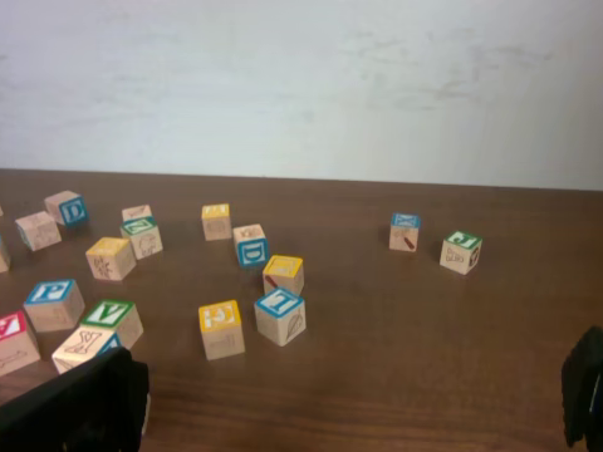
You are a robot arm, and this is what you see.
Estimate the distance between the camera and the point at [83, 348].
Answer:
12.1 in.
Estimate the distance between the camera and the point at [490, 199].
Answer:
22.2 in.
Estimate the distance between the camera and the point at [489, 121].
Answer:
22.0 in.
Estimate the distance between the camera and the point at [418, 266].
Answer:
16.9 in.
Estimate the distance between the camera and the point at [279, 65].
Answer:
22.4 in.
